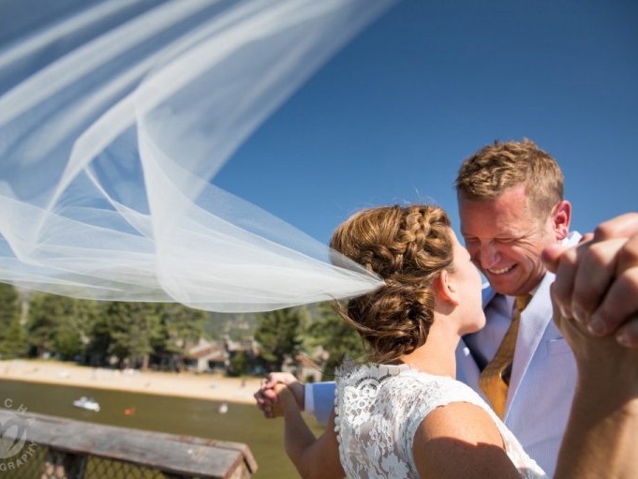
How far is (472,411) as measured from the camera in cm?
136

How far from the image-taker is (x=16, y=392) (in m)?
39.6

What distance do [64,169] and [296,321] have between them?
55.3m

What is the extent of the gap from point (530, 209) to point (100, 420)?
3450 centimetres

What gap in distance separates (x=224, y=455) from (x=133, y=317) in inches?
2370

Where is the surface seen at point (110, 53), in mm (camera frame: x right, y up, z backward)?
(-697, 619, -1539)

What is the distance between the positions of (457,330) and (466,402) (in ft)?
2.16

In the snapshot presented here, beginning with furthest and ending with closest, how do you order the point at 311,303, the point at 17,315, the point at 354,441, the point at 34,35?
the point at 17,315 > the point at 311,303 > the point at 354,441 > the point at 34,35

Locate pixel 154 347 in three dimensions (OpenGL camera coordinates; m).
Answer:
(-22.47, -14.70, -62.89)

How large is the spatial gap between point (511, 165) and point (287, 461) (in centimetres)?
1897

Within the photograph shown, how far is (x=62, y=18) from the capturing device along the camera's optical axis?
1.45 meters

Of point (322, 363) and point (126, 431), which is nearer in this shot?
point (126, 431)

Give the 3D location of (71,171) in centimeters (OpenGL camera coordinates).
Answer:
(-86, 24, -160)

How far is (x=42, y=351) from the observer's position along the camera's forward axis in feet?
216

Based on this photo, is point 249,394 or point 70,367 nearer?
point 249,394

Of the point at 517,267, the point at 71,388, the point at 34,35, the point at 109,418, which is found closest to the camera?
the point at 34,35

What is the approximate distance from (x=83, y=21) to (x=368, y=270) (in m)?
1.38

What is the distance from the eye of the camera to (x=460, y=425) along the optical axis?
1285mm

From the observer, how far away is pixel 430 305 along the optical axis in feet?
6.30

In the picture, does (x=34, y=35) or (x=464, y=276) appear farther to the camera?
(x=464, y=276)

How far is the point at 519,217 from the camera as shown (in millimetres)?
2890

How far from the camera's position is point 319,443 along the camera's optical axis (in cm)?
223

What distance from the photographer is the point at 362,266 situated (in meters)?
2.01
